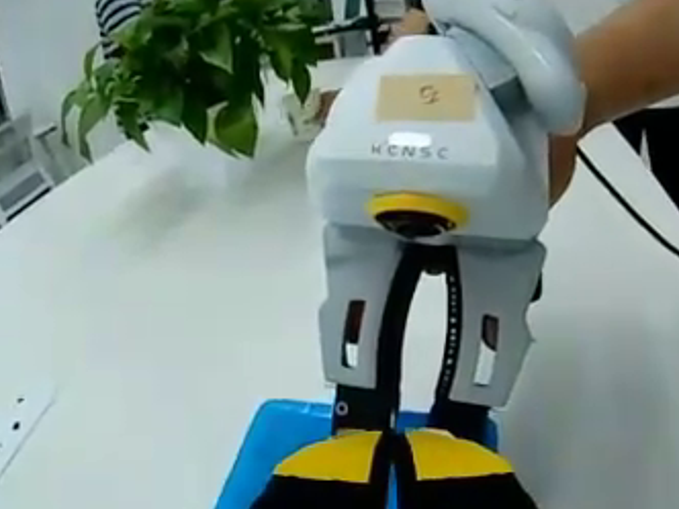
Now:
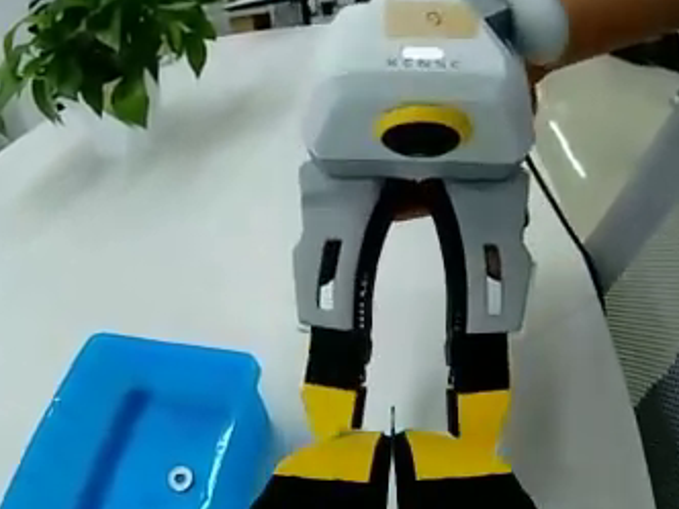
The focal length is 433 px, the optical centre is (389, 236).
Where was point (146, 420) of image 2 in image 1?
hidden
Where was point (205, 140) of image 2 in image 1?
hidden
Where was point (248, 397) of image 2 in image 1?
hidden
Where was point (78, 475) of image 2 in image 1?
out of view
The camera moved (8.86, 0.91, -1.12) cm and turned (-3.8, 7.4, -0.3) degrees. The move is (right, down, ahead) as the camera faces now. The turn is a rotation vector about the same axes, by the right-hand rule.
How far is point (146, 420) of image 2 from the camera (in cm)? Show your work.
Same point in image 1: hidden, so can't triangulate
Depth by eye ≈ 22.6 cm
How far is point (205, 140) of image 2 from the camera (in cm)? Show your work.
Same point in image 1: hidden, so can't triangulate
Depth by eye ≈ 60.2 cm
